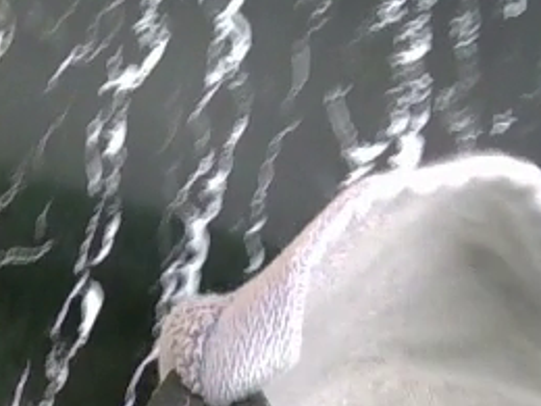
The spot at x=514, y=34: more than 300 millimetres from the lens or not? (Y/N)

Y.

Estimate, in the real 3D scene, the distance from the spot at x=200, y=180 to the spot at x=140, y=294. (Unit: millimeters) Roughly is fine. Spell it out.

Eighty millimetres.

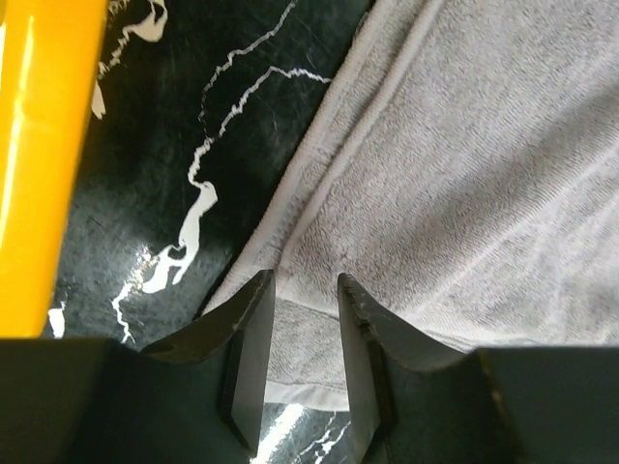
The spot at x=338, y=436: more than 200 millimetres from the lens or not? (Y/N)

Y.

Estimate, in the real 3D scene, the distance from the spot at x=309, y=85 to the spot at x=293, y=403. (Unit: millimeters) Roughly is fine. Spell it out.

One hundred seventy-two millimetres.

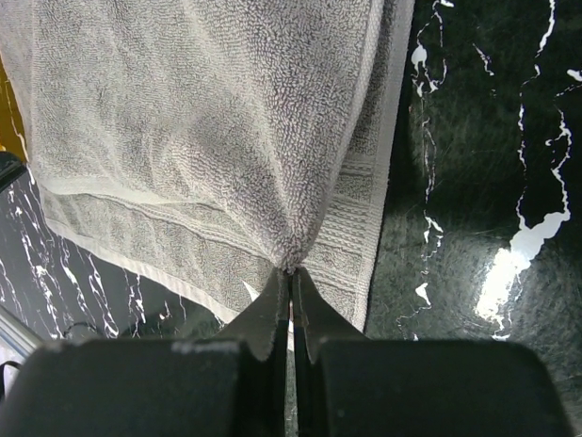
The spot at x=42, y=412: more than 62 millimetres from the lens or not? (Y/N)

N.

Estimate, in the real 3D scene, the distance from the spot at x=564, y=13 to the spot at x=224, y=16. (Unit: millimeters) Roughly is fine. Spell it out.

One hundred thirty-eight millimetres.

